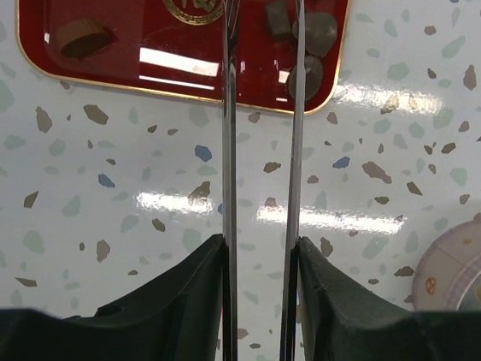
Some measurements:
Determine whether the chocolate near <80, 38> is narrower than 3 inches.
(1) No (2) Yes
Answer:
2
